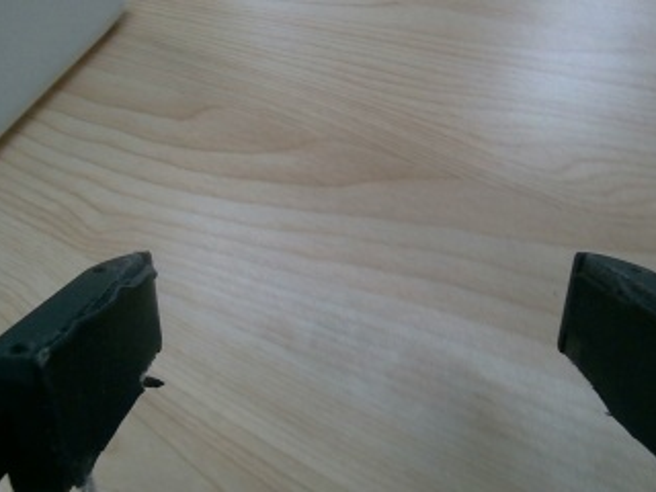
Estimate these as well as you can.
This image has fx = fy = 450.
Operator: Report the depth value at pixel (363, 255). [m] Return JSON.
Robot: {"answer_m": 0.156}
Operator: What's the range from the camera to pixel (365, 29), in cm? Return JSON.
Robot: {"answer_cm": 21.5}
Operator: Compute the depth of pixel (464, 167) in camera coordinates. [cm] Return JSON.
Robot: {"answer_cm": 17.1}
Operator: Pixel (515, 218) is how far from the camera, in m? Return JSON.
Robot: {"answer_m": 0.158}
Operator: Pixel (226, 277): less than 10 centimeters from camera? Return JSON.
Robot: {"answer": false}
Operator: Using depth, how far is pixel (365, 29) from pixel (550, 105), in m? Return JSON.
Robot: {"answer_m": 0.093}
